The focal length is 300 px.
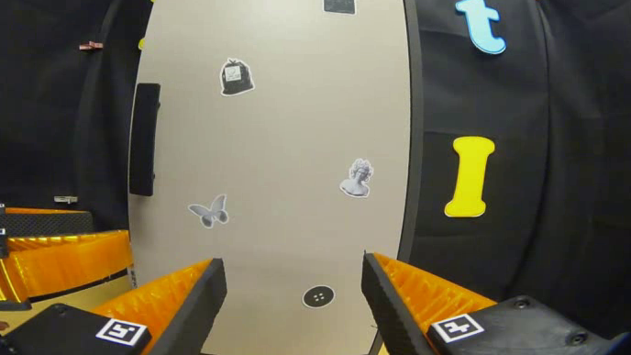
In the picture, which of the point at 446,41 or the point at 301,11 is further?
the point at 446,41

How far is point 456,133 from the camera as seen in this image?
88.2 centimetres

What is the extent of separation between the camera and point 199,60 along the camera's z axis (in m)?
0.350

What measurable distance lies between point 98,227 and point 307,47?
1.130 m

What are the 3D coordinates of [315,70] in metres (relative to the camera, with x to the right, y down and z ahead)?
(0.001, -0.151, 0.345)

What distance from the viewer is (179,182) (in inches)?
14.61

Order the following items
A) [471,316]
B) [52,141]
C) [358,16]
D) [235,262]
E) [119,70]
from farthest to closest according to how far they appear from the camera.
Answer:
[119,70] → [52,141] → [235,262] → [358,16] → [471,316]

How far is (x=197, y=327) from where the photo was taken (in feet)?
0.328

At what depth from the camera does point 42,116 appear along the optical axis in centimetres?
71.7

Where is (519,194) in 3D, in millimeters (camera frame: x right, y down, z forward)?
(730, 104, 876)

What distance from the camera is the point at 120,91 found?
0.908 m

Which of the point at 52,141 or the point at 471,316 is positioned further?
the point at 52,141

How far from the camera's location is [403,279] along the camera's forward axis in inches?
4.81

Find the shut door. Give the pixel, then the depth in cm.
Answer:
[268, 139], 35.8 cm

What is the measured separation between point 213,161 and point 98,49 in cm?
110.2

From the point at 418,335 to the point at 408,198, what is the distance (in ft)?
0.922

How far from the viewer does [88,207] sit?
93.1 cm

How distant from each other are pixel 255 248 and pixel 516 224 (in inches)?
37.85
